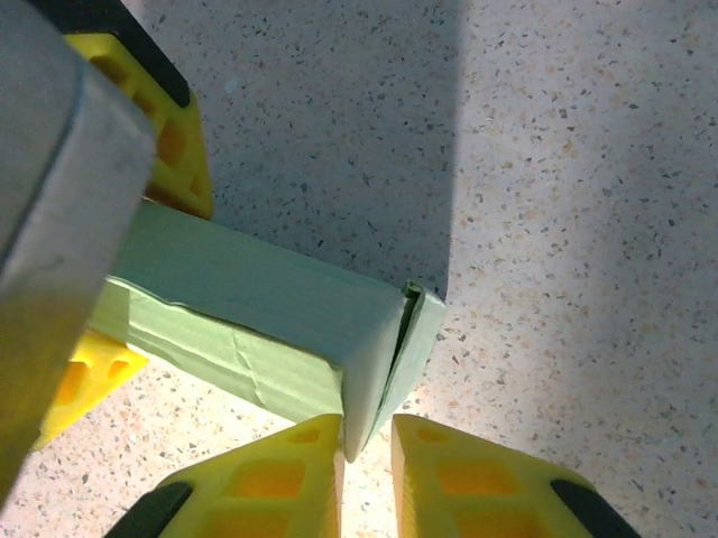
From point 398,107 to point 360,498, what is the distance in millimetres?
184

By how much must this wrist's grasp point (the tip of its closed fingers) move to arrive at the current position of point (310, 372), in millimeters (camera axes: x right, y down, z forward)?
(-13, -12, 5)

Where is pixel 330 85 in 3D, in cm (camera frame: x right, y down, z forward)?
(-1.5, -9.5, 22.1)

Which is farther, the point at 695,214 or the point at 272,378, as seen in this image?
the point at 695,214

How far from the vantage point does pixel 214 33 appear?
0.239 metres

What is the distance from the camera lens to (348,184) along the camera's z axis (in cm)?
21.3

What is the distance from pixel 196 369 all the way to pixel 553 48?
0.201m

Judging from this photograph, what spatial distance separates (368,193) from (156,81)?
0.119m

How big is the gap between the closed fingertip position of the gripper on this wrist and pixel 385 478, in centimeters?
11.9

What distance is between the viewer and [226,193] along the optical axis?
22.8 cm

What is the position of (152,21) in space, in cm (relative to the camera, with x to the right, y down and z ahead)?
(-12.0, -14.5, 24.9)

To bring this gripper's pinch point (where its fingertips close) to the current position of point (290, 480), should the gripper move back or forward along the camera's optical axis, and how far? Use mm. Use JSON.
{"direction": "back", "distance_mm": 22}

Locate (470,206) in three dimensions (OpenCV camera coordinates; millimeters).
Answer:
(50, -30, 199)

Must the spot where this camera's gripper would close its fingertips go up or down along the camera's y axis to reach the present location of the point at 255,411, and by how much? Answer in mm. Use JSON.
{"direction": "down", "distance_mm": 33}

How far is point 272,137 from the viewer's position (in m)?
0.225

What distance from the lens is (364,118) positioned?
0.705 ft

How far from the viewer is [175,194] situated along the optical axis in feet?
0.391

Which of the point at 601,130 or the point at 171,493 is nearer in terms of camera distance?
the point at 171,493

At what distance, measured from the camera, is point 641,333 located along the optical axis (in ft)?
0.588

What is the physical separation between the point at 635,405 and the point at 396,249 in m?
0.119

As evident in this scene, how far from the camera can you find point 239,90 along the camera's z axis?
232mm

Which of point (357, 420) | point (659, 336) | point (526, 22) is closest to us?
point (357, 420)

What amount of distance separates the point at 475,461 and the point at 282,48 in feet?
0.738

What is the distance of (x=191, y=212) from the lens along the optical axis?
0.428ft

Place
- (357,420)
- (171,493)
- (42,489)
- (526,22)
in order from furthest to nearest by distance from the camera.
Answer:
(42,489)
(526,22)
(357,420)
(171,493)

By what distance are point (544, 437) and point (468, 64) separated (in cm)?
17.1
